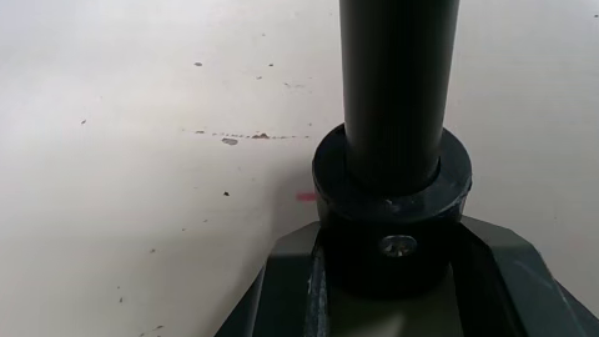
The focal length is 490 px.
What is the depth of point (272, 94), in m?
0.146
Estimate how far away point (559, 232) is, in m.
0.109
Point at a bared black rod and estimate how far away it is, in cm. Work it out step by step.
Pixel: (404, 68)
Opposite edges: (342, 40), (453, 40)
Span in the image = 453 - 342 = 111 px
Real span: about 1.5 cm
Distance = focal length * real span / span in the image = 490 * 1.5 / 111 = 6.6 cm
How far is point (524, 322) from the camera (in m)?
0.063
